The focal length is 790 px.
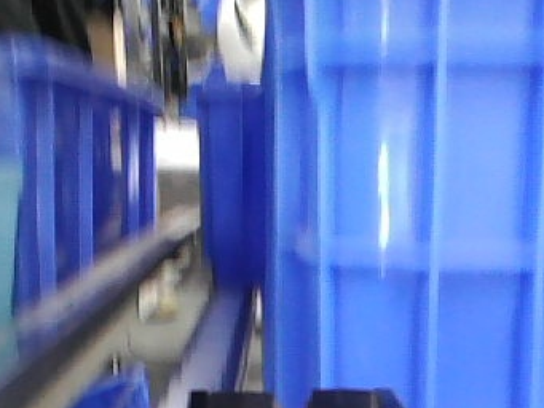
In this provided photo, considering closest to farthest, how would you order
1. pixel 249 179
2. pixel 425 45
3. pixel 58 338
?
pixel 425 45, pixel 58 338, pixel 249 179

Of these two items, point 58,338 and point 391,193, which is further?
point 58,338

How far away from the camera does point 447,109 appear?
219 mm

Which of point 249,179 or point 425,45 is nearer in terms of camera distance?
point 425,45

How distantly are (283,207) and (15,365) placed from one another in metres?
0.200

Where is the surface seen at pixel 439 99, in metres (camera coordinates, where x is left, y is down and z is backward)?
(-0.045, -0.028, -0.215)

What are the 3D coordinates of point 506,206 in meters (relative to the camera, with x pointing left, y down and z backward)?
(-0.066, 0.001, -0.221)

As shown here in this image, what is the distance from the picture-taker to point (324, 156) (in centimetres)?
21.6

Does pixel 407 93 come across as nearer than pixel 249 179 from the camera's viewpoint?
Yes

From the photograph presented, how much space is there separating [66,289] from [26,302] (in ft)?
0.177

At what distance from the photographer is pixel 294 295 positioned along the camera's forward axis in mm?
252

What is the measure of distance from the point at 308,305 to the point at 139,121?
59.2cm

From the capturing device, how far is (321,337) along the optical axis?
0.787 feet

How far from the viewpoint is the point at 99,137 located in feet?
2.176

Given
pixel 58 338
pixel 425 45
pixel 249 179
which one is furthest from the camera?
pixel 249 179

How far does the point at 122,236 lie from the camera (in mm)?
738

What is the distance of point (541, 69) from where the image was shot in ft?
0.706

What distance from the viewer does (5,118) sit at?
496mm

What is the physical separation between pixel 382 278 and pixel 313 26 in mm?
73

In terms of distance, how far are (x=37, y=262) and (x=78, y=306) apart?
4.1 centimetres

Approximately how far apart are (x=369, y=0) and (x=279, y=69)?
0.112ft

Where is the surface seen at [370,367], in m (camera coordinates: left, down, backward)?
(-0.029, 0.049, -0.232)

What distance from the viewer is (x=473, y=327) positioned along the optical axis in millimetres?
233
